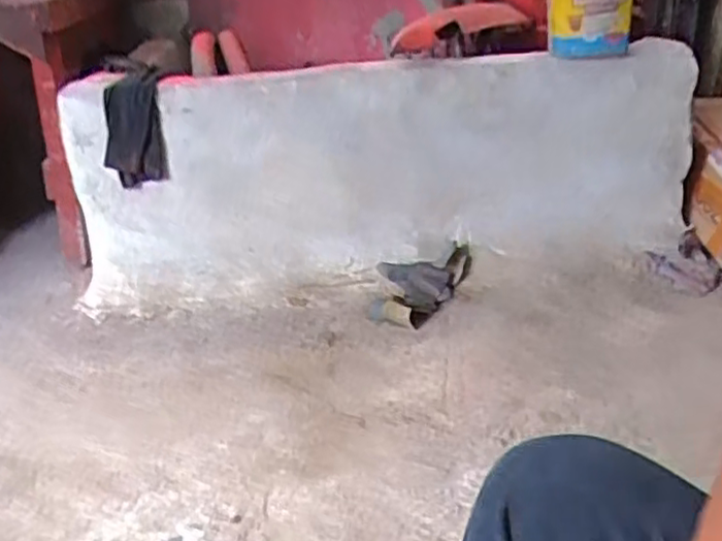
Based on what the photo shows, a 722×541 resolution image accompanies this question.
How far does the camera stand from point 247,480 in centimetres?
106.8

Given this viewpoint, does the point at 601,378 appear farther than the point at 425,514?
Yes

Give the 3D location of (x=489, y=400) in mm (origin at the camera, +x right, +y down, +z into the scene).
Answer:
(212, 213, 1209)

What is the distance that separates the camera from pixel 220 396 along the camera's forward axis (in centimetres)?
127.6

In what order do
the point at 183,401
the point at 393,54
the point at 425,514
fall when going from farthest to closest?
the point at 393,54 → the point at 183,401 → the point at 425,514

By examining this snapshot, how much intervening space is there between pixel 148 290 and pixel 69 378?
0.953 ft

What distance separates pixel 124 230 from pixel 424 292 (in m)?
0.64

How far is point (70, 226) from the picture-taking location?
175.4 centimetres

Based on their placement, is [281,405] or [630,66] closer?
[281,405]

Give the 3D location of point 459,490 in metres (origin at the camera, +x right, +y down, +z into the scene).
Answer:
(0.135, 0.303, 1.008)

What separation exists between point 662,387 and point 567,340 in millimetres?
198

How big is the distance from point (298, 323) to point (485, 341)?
372mm

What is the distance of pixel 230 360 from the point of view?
1388 mm

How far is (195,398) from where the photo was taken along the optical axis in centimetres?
127.7

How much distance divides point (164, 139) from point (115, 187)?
0.15 metres

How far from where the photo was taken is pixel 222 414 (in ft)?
4.04

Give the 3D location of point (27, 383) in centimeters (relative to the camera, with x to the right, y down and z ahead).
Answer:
(-60.7, 20.5, 133.5)

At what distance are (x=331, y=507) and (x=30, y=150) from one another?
1.11 meters

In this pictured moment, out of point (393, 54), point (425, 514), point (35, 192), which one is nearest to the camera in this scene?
point (425, 514)

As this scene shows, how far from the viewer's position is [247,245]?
1556 millimetres

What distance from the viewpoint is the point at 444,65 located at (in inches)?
62.49

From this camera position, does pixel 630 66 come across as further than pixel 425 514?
Yes

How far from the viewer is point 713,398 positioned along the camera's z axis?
3.863 ft
